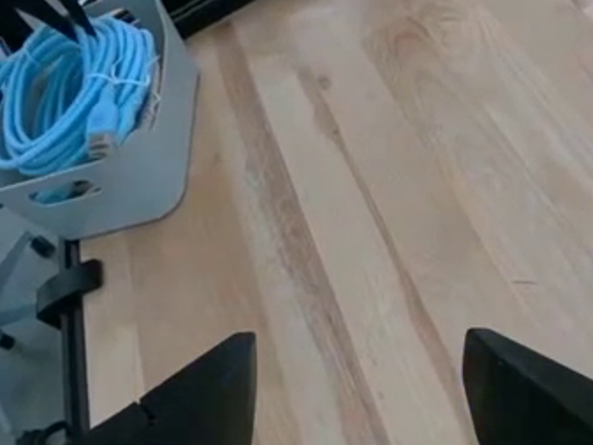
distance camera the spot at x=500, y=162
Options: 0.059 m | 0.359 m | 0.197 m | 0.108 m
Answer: 0.359 m
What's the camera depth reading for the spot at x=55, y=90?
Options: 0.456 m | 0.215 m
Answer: 0.456 m
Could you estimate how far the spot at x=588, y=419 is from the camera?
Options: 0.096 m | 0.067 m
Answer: 0.067 m
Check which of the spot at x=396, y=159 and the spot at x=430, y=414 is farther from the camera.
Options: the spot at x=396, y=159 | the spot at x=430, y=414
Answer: the spot at x=396, y=159
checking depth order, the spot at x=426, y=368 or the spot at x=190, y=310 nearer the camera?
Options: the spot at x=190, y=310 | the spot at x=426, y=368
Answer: the spot at x=426, y=368
